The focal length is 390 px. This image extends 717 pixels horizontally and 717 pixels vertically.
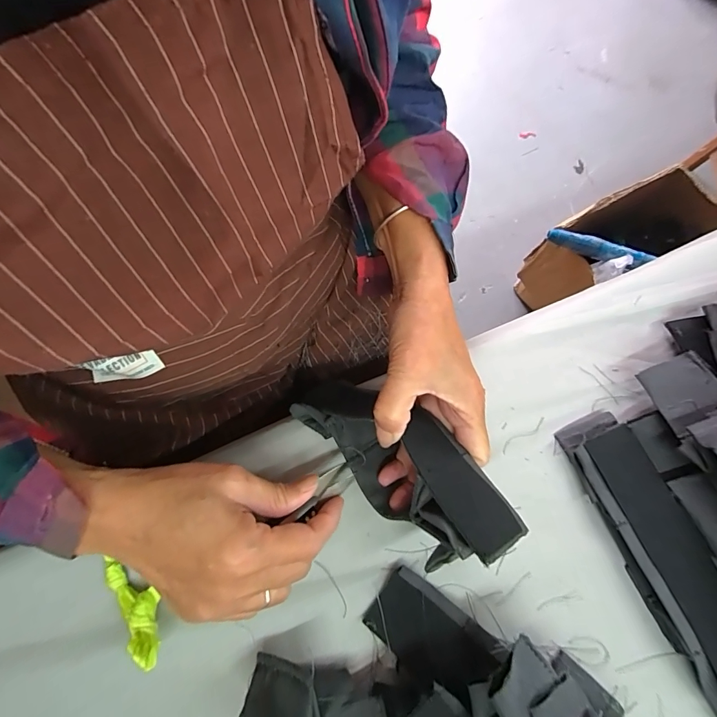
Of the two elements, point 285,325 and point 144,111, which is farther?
point 285,325

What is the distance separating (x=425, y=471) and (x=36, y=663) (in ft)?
0.92

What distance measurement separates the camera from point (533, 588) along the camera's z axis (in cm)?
26.5

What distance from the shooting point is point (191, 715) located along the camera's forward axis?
243 millimetres

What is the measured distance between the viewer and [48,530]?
0.20 m

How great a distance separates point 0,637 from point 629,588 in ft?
1.38

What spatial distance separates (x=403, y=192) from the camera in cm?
25.7

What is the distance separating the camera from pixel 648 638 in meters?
0.26

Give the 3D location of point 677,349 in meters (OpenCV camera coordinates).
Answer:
(0.256, -0.008, 0.313)

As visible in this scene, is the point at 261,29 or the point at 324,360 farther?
the point at 324,360

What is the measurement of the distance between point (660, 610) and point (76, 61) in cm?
40.6

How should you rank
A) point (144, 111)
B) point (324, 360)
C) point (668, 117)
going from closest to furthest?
point (144, 111) < point (324, 360) < point (668, 117)

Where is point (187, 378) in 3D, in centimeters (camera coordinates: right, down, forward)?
(-13.9, 1.6, 31.6)

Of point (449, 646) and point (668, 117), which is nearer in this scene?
point (449, 646)

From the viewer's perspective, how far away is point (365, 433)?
28.3cm

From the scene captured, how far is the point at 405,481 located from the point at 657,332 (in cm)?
24.7

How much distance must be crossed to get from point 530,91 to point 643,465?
5.218 ft

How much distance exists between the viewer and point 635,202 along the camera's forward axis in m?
1.17

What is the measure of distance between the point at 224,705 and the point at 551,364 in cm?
32.7

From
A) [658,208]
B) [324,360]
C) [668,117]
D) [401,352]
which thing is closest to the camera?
[401,352]

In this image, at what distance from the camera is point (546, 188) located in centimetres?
130.9

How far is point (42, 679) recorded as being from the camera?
250mm

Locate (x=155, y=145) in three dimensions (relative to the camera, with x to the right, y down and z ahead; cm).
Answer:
(-7.2, -7.6, 13.9)
